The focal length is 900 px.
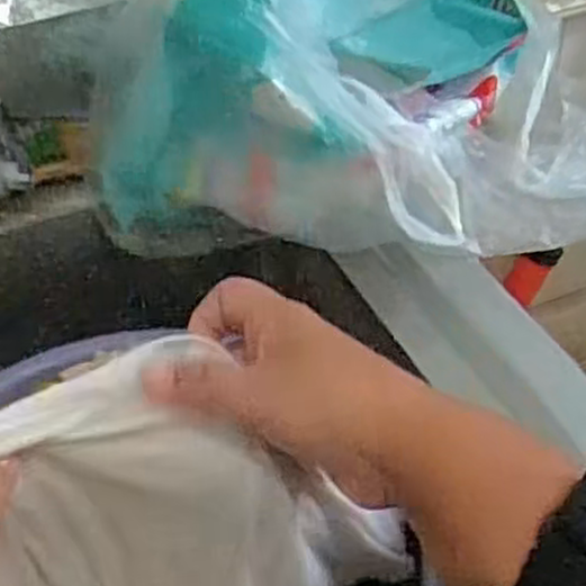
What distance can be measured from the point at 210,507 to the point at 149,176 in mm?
232

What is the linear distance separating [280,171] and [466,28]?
0.141 m

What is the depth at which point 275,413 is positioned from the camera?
359 mm

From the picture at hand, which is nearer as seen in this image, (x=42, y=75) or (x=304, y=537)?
(x=304, y=537)

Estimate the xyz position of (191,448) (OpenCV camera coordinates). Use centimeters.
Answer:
(-4.4, 6.8, 39.1)

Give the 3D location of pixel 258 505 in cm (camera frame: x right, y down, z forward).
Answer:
(-1.6, 9.5, 40.1)

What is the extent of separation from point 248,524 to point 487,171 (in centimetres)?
26.4

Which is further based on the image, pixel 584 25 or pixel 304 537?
pixel 584 25

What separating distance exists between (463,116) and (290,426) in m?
0.254

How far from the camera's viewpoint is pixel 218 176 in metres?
0.535

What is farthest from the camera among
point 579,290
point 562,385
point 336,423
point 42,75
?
point 579,290

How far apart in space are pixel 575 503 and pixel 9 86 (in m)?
0.439

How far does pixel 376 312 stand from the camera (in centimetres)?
52.3

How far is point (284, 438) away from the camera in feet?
1.196

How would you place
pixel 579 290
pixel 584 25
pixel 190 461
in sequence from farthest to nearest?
pixel 579 290
pixel 584 25
pixel 190 461

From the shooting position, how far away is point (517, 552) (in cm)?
32.0

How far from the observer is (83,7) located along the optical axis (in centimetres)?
60.0

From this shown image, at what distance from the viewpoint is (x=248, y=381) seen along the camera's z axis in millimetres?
362

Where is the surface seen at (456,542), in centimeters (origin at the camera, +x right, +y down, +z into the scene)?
(6.1, 9.4, 33.6)

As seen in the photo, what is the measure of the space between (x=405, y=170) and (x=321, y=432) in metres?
0.187

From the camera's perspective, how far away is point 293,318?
15.00 inches

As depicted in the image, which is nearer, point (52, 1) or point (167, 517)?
point (167, 517)

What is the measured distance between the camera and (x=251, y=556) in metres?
0.414
